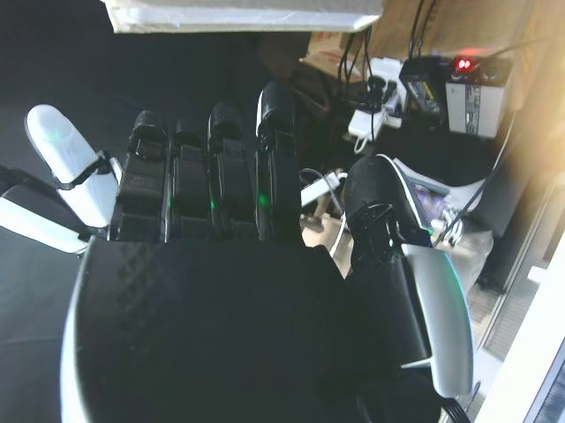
In camera coordinates, the point at (508, 35) has a depth of 41.1 centimeters.
Of the point at (124, 142) and the point at (504, 40), the more distant from the viewpoint is the point at (124, 142).
When the point at (450, 30) and the point at (512, 15) are compared by distance to the camera, the closer is the point at (512, 15).
